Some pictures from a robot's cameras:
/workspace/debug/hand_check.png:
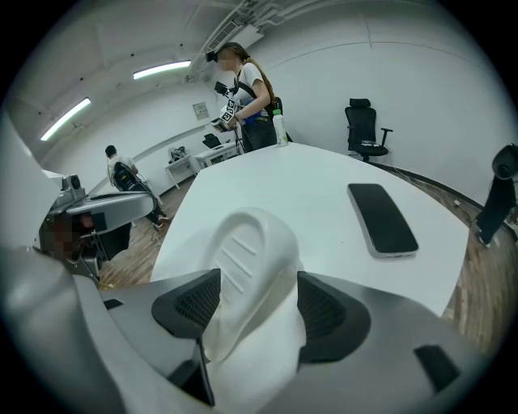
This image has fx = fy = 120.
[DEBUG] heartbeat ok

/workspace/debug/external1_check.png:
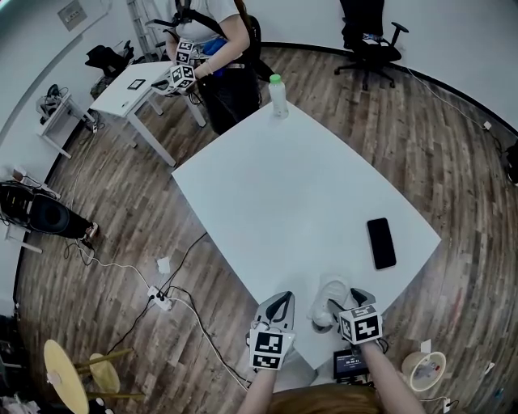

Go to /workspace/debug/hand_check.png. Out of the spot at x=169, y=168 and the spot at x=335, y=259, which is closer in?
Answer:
spot at x=335, y=259
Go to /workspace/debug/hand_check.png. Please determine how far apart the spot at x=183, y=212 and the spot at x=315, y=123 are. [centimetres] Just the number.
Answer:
279.2
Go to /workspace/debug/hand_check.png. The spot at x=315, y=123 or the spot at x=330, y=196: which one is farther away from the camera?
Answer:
spot at x=315, y=123
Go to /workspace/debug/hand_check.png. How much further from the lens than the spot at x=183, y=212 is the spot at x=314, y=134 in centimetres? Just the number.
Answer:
186.6
